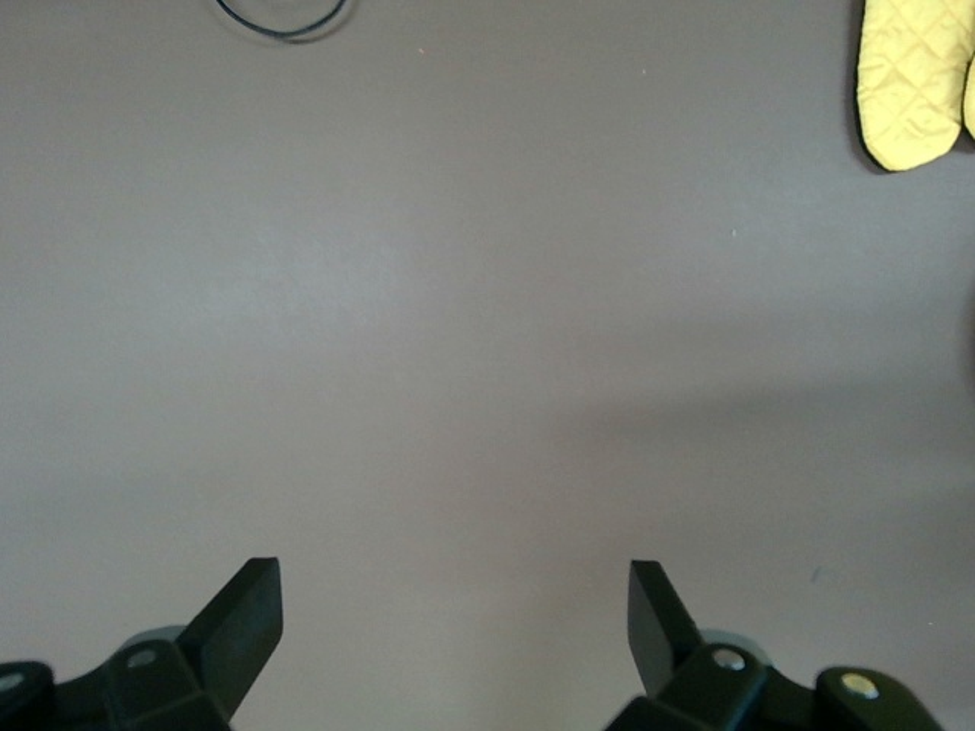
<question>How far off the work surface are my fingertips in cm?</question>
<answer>Approx. 45.6cm</answer>
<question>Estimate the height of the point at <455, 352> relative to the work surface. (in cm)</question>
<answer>Approx. 0.0cm</answer>
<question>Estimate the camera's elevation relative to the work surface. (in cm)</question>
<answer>Approx. 61.1cm</answer>
